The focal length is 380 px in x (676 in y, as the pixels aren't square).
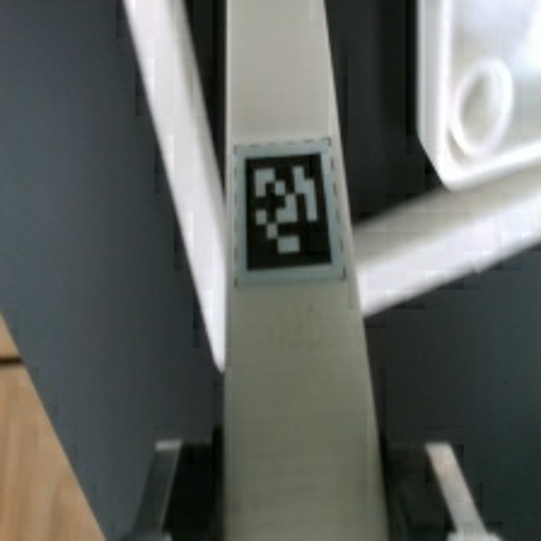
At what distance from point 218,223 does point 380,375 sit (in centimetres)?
15.6

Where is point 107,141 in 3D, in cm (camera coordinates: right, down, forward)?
(-10.6, -4.5, 24.4)

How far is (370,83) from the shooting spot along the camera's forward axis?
23.9 centimetres

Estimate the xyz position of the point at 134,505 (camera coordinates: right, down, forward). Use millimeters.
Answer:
(-128, 123, 348)

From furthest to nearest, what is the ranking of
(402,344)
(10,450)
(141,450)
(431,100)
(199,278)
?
1. (10,450)
2. (141,450)
3. (402,344)
4. (199,278)
5. (431,100)

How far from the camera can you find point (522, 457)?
345mm

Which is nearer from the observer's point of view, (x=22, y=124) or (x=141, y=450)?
(x=22, y=124)

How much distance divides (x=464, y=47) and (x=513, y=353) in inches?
6.20

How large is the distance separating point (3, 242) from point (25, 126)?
55 millimetres

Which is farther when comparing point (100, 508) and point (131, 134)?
point (100, 508)

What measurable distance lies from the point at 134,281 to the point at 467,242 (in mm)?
225

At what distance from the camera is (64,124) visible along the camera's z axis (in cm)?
24.0

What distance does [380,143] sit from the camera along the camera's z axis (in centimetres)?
25.1

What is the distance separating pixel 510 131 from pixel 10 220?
327 millimetres

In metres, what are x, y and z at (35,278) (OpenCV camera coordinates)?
(-0.170, 0.005, 0.272)

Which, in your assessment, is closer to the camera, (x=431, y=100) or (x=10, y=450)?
(x=431, y=100)

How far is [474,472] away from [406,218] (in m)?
0.178

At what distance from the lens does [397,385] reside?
0.314m

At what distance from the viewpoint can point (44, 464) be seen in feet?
4.260

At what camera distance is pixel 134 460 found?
0.331 m

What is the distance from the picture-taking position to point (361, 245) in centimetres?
25.9

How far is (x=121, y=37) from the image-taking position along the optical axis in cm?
22.6

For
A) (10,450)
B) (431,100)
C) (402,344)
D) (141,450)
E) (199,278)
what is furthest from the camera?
(10,450)
